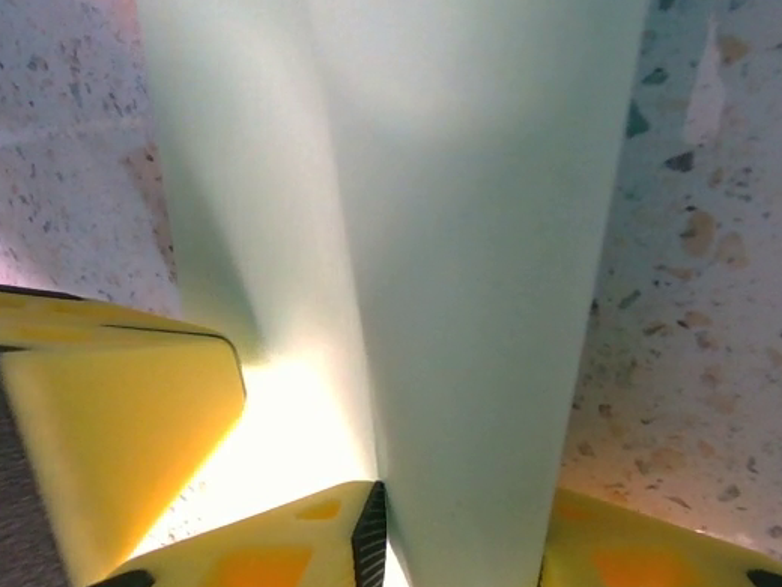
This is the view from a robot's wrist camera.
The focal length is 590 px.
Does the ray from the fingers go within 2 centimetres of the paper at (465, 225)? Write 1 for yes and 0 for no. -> 0
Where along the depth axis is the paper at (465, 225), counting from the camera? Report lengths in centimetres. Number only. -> 7.7
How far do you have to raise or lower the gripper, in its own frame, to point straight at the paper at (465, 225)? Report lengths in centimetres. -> up 4.6
